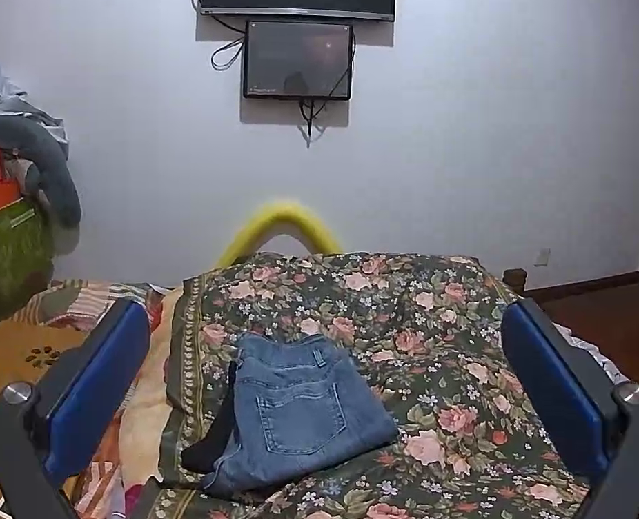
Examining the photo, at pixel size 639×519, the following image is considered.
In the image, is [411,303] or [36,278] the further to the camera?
[36,278]

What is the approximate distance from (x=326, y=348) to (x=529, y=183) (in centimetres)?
150.9

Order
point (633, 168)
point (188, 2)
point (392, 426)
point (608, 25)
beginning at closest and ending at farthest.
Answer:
point (392, 426)
point (188, 2)
point (608, 25)
point (633, 168)

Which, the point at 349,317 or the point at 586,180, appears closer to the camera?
the point at 349,317

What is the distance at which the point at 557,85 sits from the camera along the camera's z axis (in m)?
1.602

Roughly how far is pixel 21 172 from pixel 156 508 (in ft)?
4.411

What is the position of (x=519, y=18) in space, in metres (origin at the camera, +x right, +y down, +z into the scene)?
(0.880, -1.007, 1.469)

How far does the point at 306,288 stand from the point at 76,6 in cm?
141.5

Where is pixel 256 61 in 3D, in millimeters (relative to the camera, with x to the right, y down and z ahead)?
(-227, -690, 1359)

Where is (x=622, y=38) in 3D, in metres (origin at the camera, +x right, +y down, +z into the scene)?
(1.586, -1.055, 1.551)

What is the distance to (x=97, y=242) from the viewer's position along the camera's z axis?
1.597 meters

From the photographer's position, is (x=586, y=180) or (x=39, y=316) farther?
(x=586, y=180)

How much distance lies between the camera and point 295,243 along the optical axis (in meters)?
1.690

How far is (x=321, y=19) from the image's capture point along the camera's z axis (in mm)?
1352

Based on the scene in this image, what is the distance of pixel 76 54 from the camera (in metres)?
1.310

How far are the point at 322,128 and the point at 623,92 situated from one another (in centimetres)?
161.8

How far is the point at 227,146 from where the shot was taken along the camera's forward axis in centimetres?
153.2

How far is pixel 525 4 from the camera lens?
56.85 inches

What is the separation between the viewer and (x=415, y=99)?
1.552 metres

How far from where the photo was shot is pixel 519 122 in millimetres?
1644

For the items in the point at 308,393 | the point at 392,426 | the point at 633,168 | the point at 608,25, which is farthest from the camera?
the point at 633,168

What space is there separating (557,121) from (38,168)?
2209mm

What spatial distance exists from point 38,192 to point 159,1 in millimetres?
863
